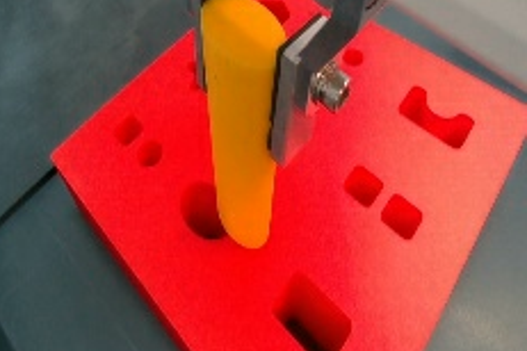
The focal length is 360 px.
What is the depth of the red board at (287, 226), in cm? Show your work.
Physical size ≈ 23.8 cm
Opposite edges: (84, 124), (443, 304)
Apparent size = sqrt((443 - 84)^2 + (304 - 124)^2) = 402 px
Depth = focal length * physical size / apparent size = 360 * 23.8 / 402 = 21.3 cm
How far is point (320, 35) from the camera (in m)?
0.111
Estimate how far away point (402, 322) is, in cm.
17.4
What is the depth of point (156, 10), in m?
0.349
